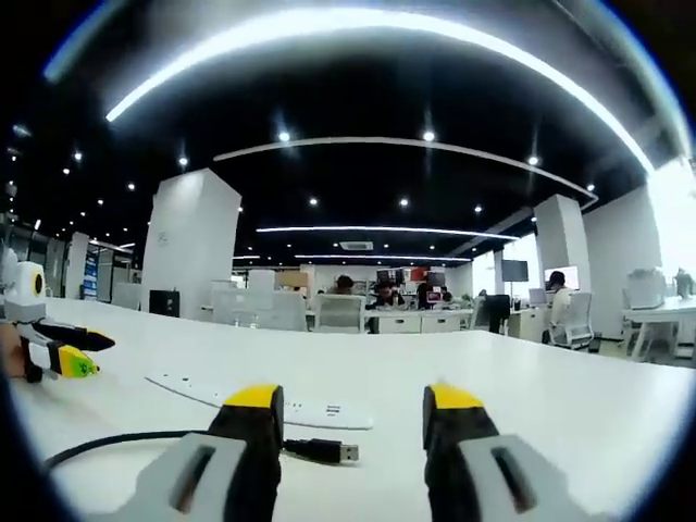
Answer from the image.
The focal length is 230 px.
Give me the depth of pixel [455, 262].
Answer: 200 in
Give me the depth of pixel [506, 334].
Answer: 75 in
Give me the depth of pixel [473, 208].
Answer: 161 in
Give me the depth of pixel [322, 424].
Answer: 7 in
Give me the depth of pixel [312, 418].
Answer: 8 in
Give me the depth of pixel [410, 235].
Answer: 189 in
